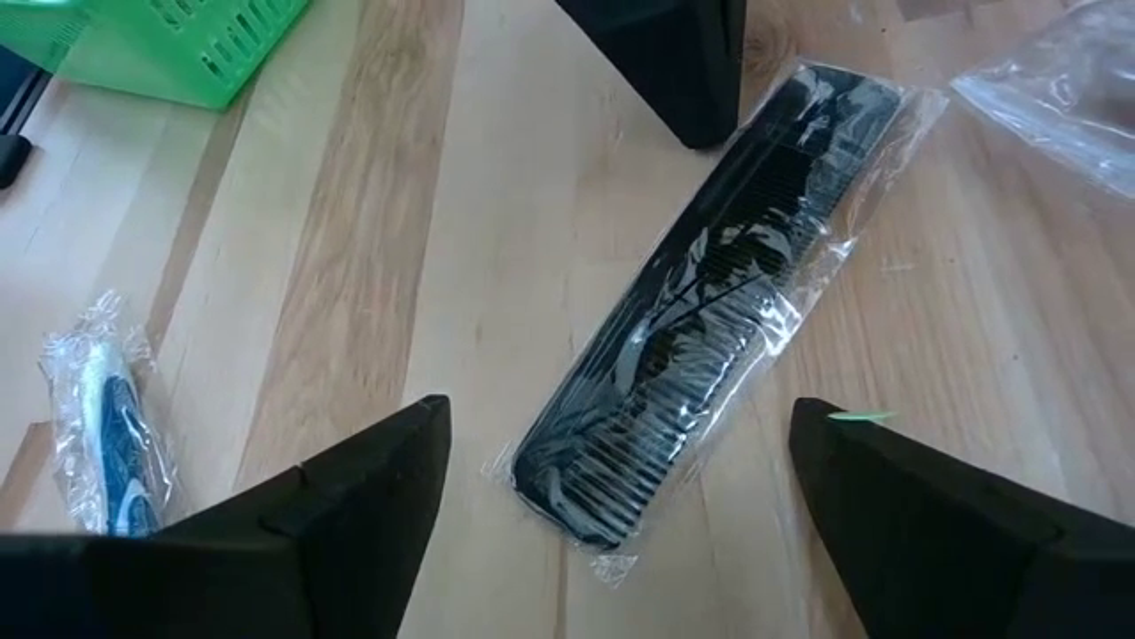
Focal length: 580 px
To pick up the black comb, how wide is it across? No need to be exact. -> Something like 0.04 meters.
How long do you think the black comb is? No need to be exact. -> About 0.13 meters.
